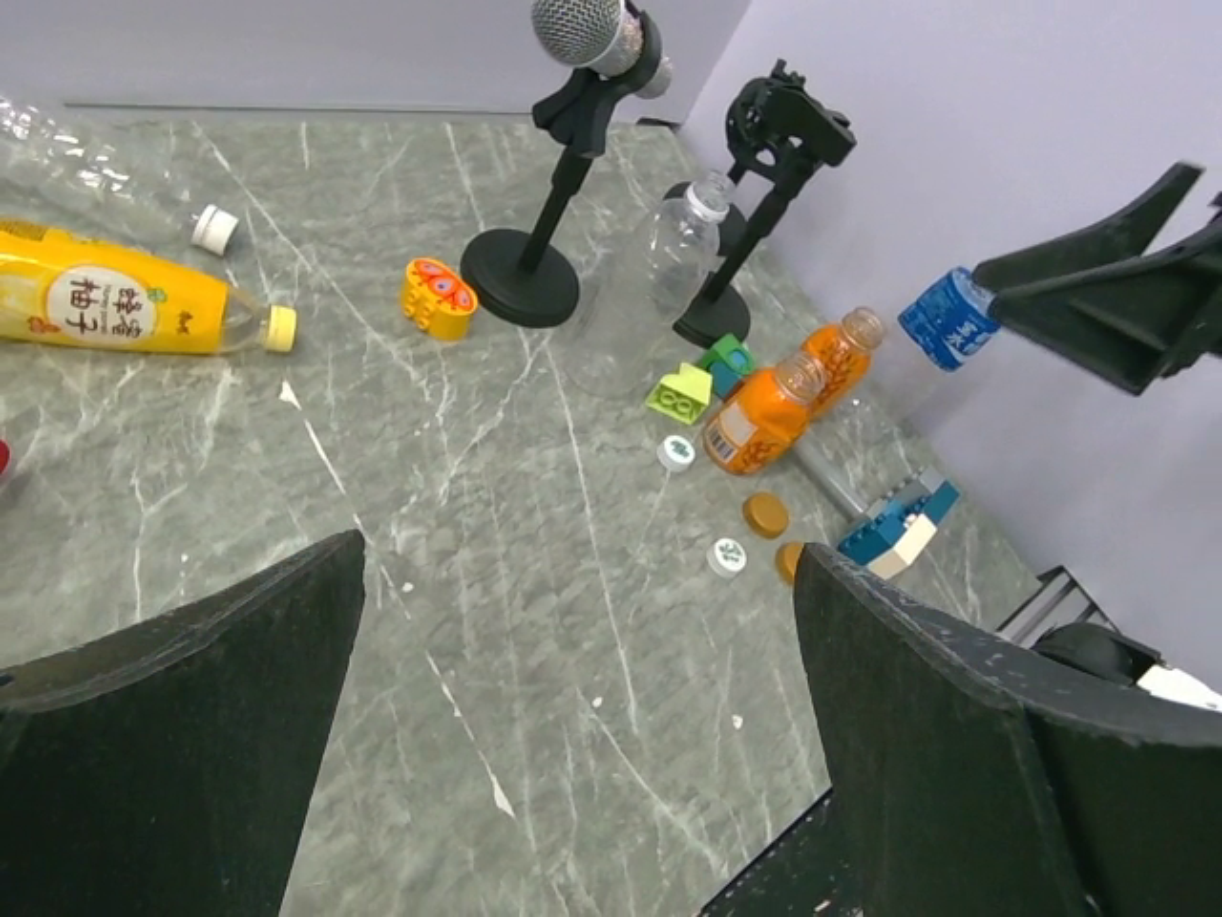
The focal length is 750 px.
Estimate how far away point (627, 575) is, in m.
0.549
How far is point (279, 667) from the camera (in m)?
0.109
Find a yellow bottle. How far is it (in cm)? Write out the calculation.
Pixel: (115, 306)
Endpoints: (139, 353), (151, 254)
Apparent size = √((151 - 139)² + (353 - 254)²) = 100 px
Actual size ≈ 6.2 cm
Distance from the camera = focal length · actual size / apparent size = 750 · 6.2 / 100 = 46.5 cm
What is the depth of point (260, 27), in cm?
62.1
